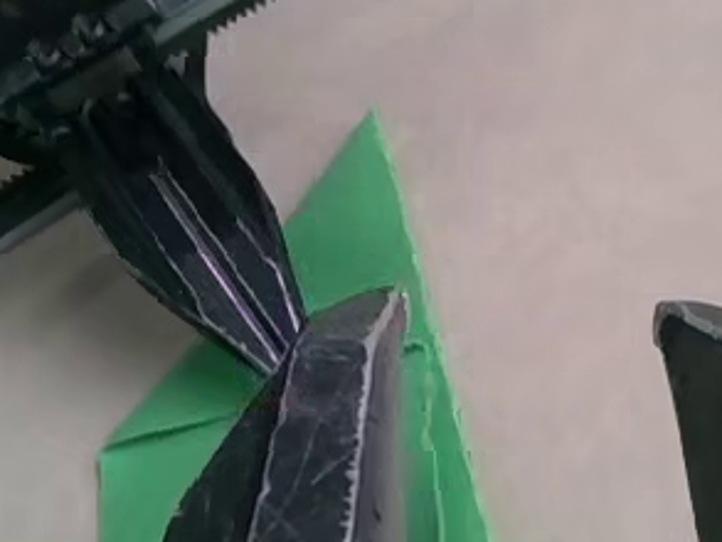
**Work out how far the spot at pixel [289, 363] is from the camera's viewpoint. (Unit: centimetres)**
7.9 cm

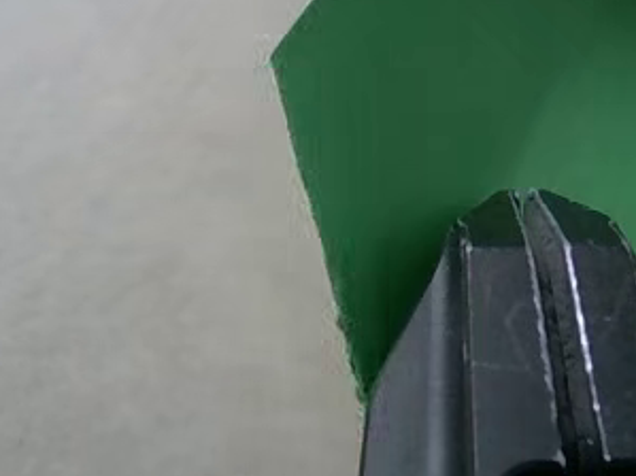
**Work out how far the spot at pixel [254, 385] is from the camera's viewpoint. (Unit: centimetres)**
9.8 cm

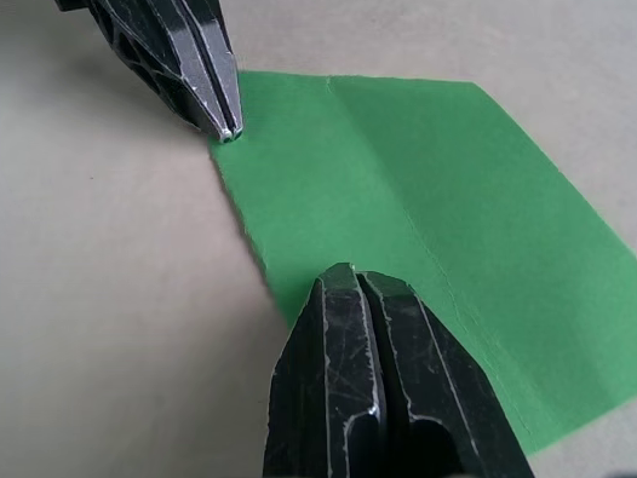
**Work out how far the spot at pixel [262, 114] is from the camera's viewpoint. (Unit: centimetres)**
13.8 cm

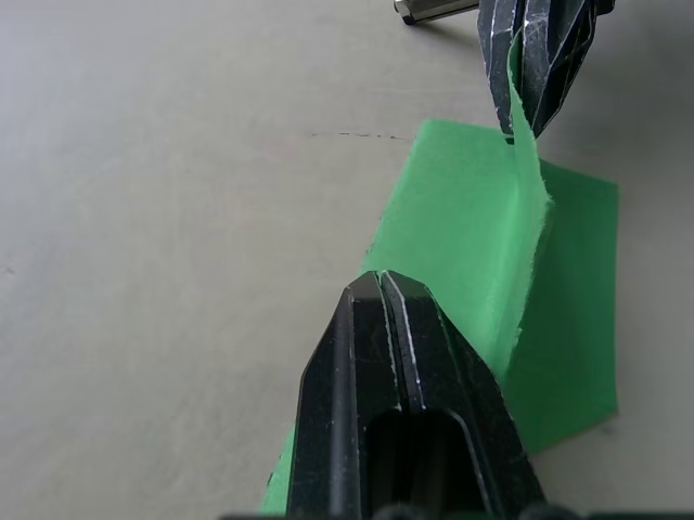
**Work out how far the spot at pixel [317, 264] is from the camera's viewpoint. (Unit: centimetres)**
11.9 cm

